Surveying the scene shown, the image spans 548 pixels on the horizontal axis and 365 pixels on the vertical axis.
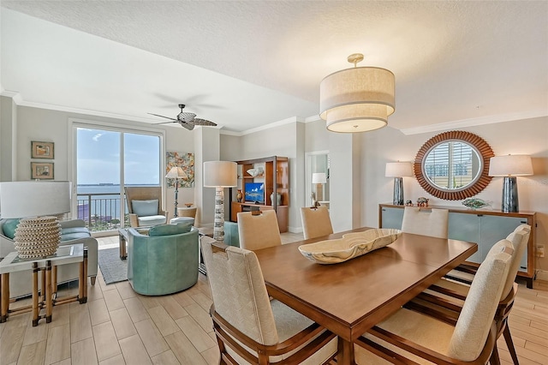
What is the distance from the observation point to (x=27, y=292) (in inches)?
99.1

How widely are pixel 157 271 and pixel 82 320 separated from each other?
2.29 feet

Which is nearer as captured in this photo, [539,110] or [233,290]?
[233,290]

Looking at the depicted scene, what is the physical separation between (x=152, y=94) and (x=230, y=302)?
4.20 meters

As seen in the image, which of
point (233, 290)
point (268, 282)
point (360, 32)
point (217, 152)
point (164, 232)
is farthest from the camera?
point (217, 152)

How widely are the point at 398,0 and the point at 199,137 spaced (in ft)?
19.2

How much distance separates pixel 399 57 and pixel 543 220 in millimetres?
3062

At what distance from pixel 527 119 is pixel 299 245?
3.57 meters

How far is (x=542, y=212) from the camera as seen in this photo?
3.18 m

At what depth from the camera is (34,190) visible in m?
1.76

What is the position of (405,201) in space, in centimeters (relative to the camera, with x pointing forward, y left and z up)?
(425, -222, -33)

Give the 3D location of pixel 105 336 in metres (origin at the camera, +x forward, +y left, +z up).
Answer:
(2.03, 1.36, -1.24)

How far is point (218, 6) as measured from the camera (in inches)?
53.8

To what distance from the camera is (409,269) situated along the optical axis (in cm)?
152

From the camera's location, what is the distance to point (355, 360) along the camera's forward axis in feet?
3.99

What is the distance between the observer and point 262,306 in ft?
3.32

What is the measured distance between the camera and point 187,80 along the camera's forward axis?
3.68 metres

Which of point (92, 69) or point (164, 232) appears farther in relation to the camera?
point (92, 69)

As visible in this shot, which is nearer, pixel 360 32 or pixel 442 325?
pixel 442 325

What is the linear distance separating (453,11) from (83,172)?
6639 millimetres

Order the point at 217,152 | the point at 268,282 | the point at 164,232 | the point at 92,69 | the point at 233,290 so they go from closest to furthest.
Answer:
the point at 233,290 → the point at 268,282 → the point at 164,232 → the point at 92,69 → the point at 217,152

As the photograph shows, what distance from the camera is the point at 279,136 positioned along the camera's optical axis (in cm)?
634

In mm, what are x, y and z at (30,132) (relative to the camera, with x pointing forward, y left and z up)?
(4820, 4667, 960)
